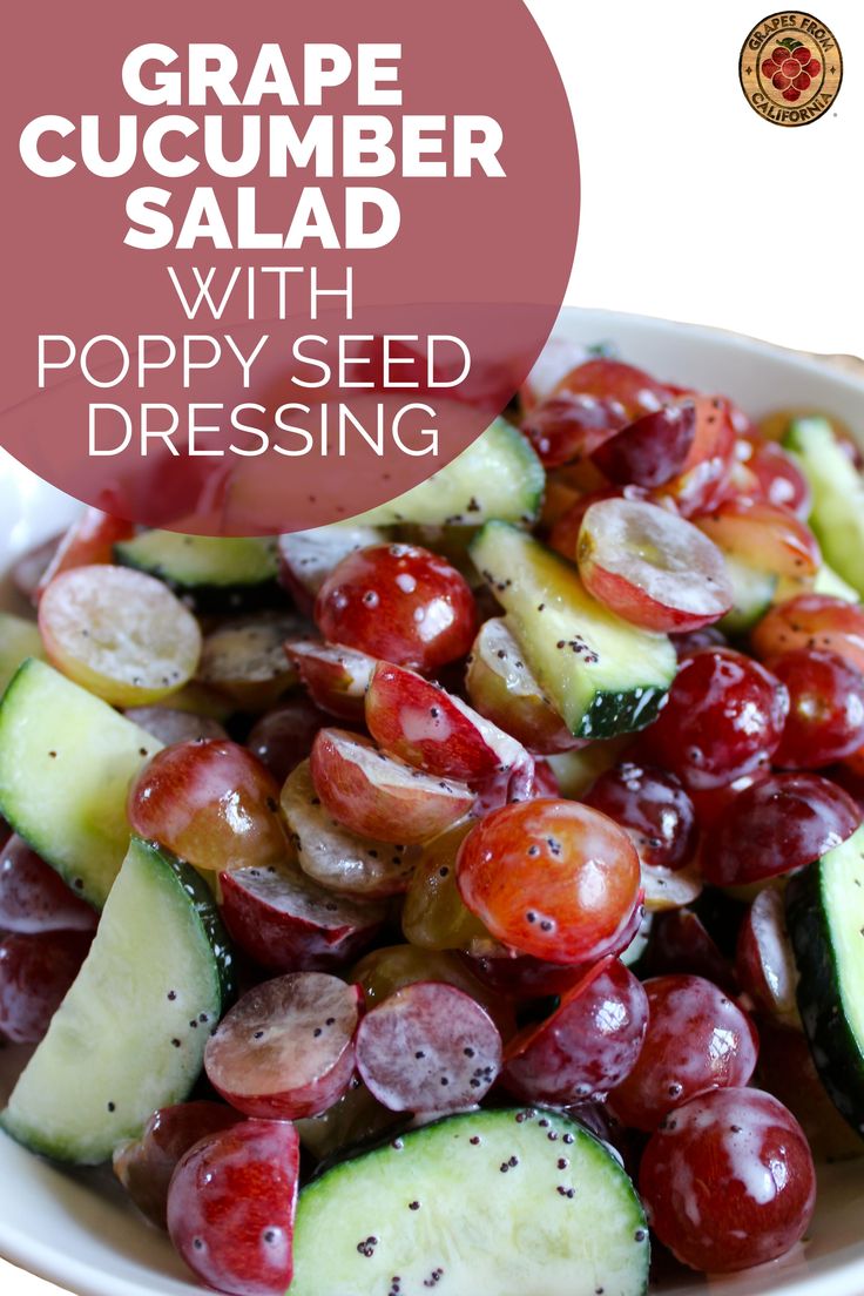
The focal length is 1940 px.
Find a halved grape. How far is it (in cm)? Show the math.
Location: (439, 730)
Opposite edges: (368, 690), (530, 781)
Span in the image = √((530 - 368)² + (781 - 690)²) = 186 px
Actual span ≈ 2.3 cm
Distance = focal length × actual span / span in the image = 1940 × 2.3 / 186 = 24.0 cm
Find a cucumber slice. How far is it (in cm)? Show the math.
Location: (574, 636)
Opposite edges: (484, 527), (649, 722)
Span in the image = √((649 - 484)² + (722 - 527)²) = 255 px
Actual span ≈ 3.4 cm
Distance = focal length × actual span / span in the image = 1940 × 3.4 / 255 = 25.9 cm
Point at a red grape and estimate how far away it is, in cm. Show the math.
Location: (728, 1181)
Opposite edges: (703, 1269), (755, 1088)
Span in the image = √((755 - 703)² + (1269 - 1088)²) = 188 px
Actual span ≈ 2.2 cm
Distance = focal length × actual span / span in the image = 1940 × 2.2 / 188 = 22.7 cm
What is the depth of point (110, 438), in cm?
32.6
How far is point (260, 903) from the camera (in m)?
0.23
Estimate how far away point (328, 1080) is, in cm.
22.0
